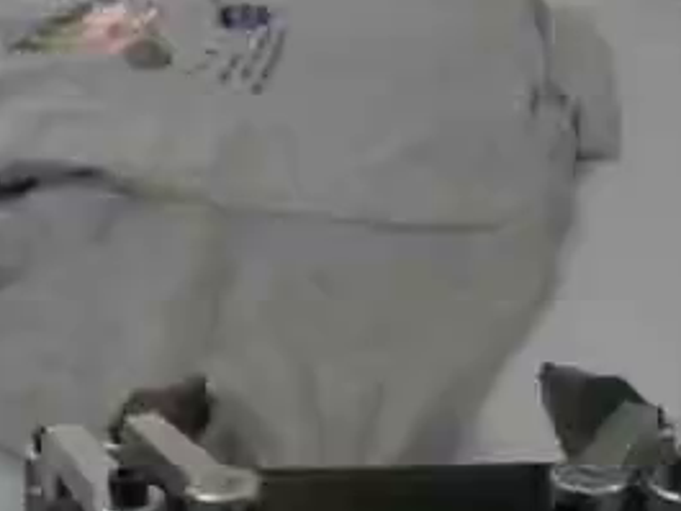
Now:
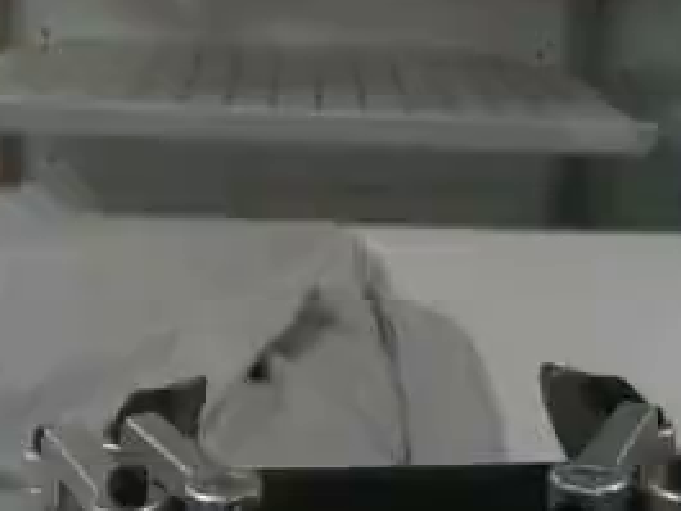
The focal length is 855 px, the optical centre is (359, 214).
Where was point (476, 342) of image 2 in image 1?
[605, 41]
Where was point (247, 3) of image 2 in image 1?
out of view
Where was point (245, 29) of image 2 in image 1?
out of view
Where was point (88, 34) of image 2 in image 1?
out of view
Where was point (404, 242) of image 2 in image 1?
out of view
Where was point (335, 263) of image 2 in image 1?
out of view
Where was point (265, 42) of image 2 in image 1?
out of view
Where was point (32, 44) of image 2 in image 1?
out of view
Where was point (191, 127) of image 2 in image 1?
out of view
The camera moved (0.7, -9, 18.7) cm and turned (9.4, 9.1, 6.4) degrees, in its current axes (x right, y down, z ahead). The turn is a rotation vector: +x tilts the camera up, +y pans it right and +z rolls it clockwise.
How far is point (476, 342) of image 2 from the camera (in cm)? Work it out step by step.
Same point in image 1: (605, 41)
Lens distortion: small
Without the rotation = (605, 41) rotated by (-9.4, -9.1, -6.4) degrees = (448, 169)
Parallax in y = 169 - 342 = -173 px
Pixels from centre = 169 - 214 = -45 px
Depth = (focal length * move down - pixels from centre * move ahead) / parallax = (855 * (-9) - (-45) * 18.7) / (-173) = (-7695 - (-841.5)) / (-173) = -6853.5 / (-173) = 39.6 cm
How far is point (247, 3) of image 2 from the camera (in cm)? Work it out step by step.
Same point in image 1: out of view, so can't triangulate
Estimated depth ≈ 135.3 cm
